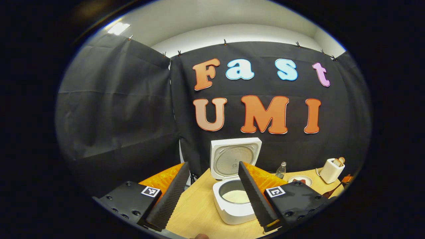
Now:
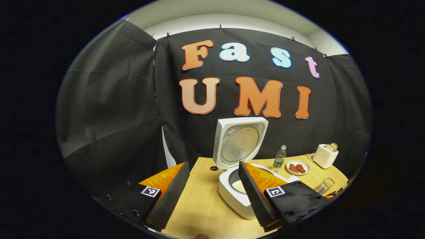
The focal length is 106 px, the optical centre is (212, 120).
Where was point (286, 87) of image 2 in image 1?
[292, 102]
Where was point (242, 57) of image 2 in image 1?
[247, 74]
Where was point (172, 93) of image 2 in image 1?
[188, 111]
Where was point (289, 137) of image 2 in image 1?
[296, 153]
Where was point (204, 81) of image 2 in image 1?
[213, 101]
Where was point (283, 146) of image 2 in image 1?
[283, 163]
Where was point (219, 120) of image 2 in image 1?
[211, 141]
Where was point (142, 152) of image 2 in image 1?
[159, 160]
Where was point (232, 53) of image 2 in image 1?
[237, 72]
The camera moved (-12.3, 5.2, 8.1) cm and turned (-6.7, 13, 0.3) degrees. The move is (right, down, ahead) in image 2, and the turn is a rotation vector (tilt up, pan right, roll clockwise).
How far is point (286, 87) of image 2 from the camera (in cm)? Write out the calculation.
Same point in image 1: (292, 102)
Lens distortion: too large to triangulate
Estimated depth ≈ 65.2 cm
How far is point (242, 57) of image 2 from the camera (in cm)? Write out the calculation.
Same point in image 1: (247, 74)
Lens distortion: too large to triangulate
Estimated depth ≈ 67.0 cm
